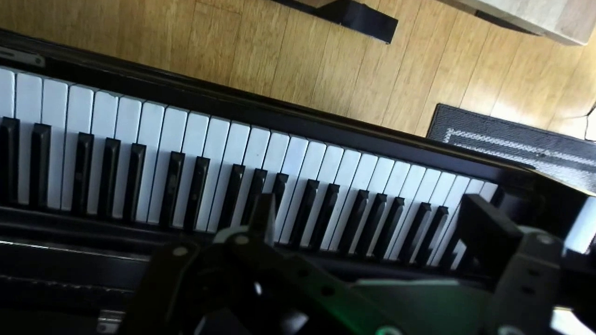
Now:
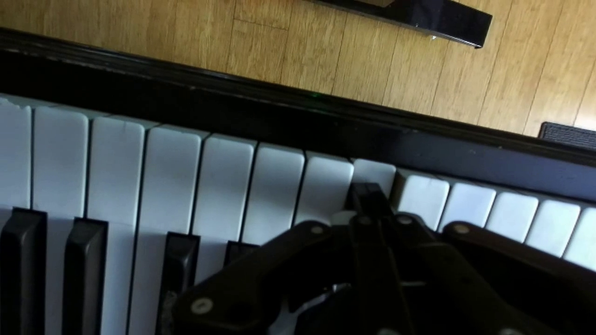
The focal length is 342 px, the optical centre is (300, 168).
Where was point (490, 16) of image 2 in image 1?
[396, 22]
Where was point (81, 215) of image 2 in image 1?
[135, 142]
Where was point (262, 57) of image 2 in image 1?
[219, 35]
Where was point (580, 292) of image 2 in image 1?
on the gripper
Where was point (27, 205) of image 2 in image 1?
[112, 137]
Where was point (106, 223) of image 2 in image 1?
[145, 146]
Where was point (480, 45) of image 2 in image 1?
[389, 43]
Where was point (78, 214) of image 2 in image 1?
[134, 141]
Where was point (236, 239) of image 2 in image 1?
[200, 155]
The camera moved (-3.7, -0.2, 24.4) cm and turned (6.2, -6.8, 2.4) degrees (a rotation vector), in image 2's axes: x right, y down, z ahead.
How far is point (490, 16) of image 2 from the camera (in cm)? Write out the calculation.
Same point in image 1: (396, 22)
Lens distortion: small
Without the rotation = (396, 22) rotated by (-6.2, 6.8, -2.4) degrees = (431, 55)
Shift in x = 431 - 490 = -59 px
Pixels from centre = 431 - 300 = 131 px
Depth = (focal length * move right - pixels from centre * move ahead) / shift = (342 * (-3.7) - 131 * 24.4) / (-59) = (-1265.4 - 3196.4) / (-59) = -4461.8 / (-59) = 75.6 cm
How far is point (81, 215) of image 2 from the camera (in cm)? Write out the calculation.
Same point in image 1: (135, 142)
Lens distortion: small
Without the rotation = (135, 142) rotated by (-6.2, 6.8, -2.4) degrees = (183, 185)
Shift in x = 183 - 81 = 102 px
Pixels from centre = 183 - 300 = -117 px
Depth = (focal length * move right - pixels from centre * move ahead) / shift = (342 * (-3.7) - (-117) * 24.4) / 102 = (-1265.4 - (-2854.8)) / 102 = 1589.4 / 102 = 15.6 cm
